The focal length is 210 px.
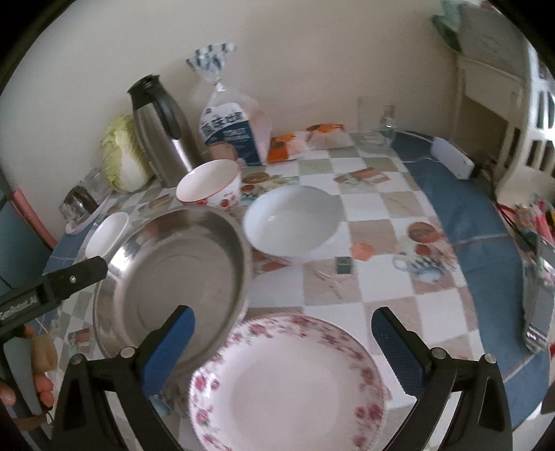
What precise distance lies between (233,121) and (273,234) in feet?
0.814

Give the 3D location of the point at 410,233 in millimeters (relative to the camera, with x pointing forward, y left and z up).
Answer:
(263, -184, 16)

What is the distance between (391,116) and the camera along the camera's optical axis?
332mm

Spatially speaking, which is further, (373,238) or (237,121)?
(237,121)

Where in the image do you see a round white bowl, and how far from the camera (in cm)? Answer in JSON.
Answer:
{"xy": [293, 222], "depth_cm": 27.5}

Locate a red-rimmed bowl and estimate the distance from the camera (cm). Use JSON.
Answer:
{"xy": [210, 186], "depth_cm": 36.8}

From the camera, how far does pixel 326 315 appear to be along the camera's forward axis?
8.62 inches

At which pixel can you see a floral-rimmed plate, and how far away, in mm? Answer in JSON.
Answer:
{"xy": [288, 385], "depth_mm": 174}

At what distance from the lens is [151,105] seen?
0.312 metres

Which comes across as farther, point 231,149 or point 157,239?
point 231,149

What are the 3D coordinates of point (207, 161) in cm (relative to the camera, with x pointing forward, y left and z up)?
(49.9, 19.0, 21.4)

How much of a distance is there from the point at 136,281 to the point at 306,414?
271mm

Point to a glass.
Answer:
(376, 125)

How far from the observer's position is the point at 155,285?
0.244 metres

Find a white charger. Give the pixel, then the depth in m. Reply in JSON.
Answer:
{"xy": [453, 158], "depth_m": 0.320}

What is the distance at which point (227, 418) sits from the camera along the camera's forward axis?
15.5cm

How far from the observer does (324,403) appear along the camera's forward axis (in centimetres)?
15.6

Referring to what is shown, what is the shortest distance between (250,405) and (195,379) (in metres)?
0.060

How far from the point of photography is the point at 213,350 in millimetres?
155

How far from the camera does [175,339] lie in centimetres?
8.2

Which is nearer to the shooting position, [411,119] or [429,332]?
[429,332]

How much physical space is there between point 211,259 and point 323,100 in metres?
0.454
